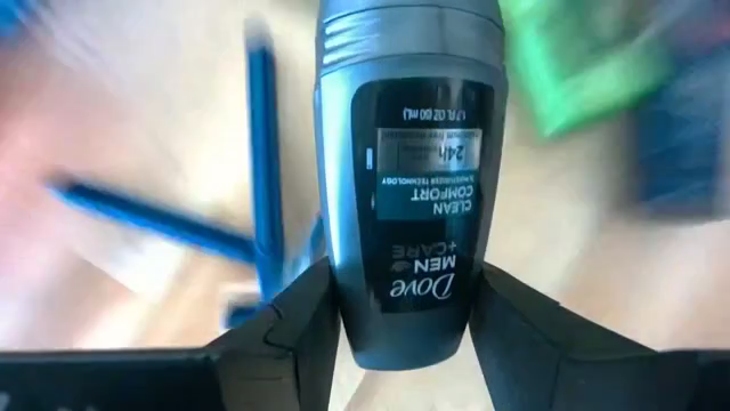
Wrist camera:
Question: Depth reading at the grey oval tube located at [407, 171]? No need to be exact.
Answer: 7 cm

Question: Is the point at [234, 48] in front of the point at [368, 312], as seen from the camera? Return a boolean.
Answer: false

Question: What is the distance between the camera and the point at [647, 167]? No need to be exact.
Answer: 15 cm

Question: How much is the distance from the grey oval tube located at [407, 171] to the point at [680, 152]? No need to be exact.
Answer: 14 cm

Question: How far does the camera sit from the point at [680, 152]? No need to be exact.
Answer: 15 cm

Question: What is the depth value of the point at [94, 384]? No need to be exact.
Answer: 4 cm

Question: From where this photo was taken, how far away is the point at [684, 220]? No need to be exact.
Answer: 15 cm

